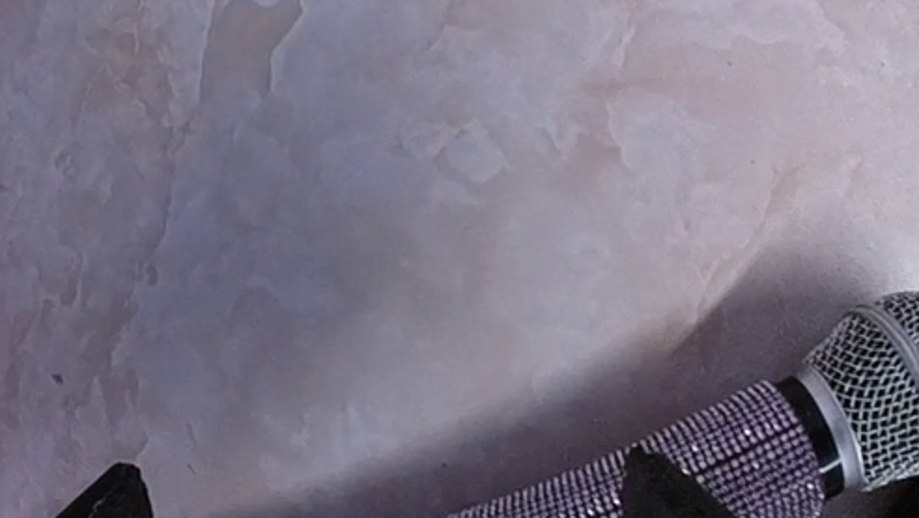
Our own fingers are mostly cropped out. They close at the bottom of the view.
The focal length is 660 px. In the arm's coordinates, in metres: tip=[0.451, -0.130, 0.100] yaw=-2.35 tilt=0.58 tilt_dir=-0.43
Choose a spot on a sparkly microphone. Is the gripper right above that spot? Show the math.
Sparkly microphone: pixel (876, 404)
Going straight down, the gripper lands at: (456, 373)
Error right in the image ~ 0.107 m
Error up in the image ~ -0.004 m
Image right, in the arm's axes = (cos(yaw), sin(yaw)) = (cos(-2.35), sin(-2.35)) = (-0.703, -0.711)
Image up, in the arm's axes = (-sin(yaw), cos(yaw)) = (0.711, -0.703)
Move = error right * image right + error up * image up = 0.107 * (-0.703, -0.711) + (-0.004) * (0.711, -0.703) = (-0.078, -0.073) m
Goal = tip + move = (0.451, -0.130) + (-0.078, -0.073) = (0.373, -0.203) m
Length of the move = sqrt((-0.078)**2 + (-0.073)**2) = 0.107 m
Lined up (within 0.02 m)? 0.107 >= 0.02, so no
